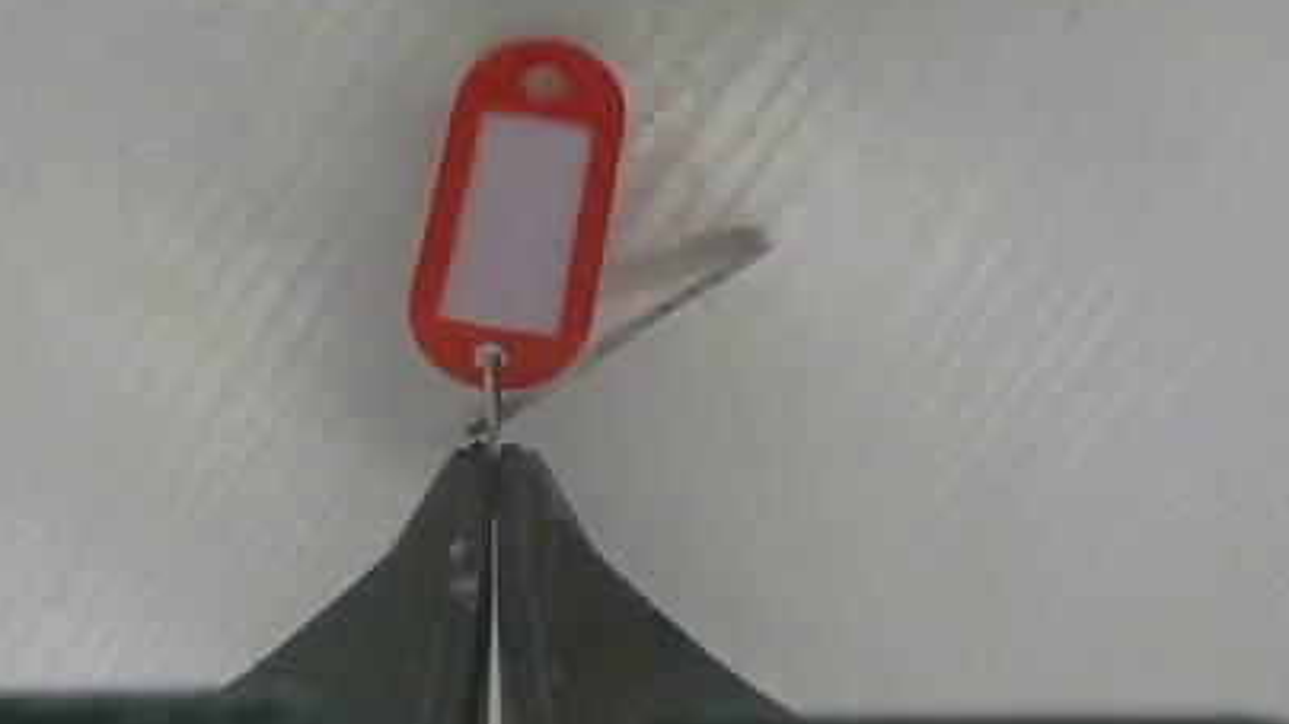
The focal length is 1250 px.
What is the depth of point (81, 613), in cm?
18.8
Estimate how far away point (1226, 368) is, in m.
0.180
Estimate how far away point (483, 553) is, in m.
0.110
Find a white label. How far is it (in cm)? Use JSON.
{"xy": [518, 221], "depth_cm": 15.7}
